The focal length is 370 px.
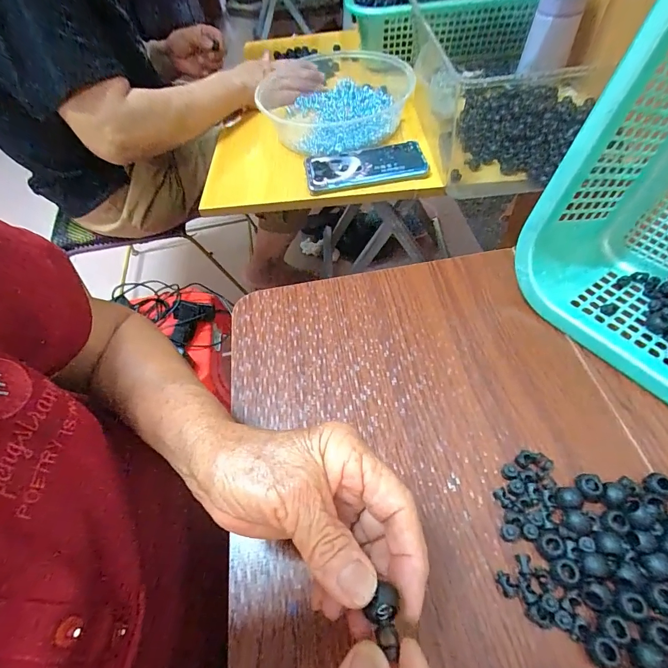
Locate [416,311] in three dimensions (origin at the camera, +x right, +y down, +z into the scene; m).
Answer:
(0.077, -0.021, 0.341)

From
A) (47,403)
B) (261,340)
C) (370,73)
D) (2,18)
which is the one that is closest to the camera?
(47,403)

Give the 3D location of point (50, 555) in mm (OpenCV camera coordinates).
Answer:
(-150, 118, 196)

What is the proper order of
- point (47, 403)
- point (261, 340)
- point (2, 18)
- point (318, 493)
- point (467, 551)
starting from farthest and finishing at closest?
point (2, 18) > point (261, 340) > point (467, 551) > point (47, 403) > point (318, 493)

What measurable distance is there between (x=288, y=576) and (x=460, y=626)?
10.5 cm

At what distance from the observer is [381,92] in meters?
0.65

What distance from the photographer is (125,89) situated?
514mm

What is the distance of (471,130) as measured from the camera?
54.8cm

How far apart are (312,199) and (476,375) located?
1.097 ft

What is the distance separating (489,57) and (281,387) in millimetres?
846

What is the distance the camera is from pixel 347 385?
0.999 ft

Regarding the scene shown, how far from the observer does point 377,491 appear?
17.3 cm

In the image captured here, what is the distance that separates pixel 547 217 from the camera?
0.30 meters

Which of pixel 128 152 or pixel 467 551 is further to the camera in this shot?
pixel 128 152

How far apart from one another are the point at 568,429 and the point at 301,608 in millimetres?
221

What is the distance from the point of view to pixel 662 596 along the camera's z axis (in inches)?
8.07

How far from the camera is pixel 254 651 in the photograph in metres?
0.21

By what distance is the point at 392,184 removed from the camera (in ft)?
1.65

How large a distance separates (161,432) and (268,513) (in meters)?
0.10

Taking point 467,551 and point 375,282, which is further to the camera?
point 375,282

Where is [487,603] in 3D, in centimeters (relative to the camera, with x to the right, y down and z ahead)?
(9.1, 16.0, 21.9)

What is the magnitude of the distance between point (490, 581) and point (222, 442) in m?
0.18

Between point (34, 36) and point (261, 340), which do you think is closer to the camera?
point (261, 340)
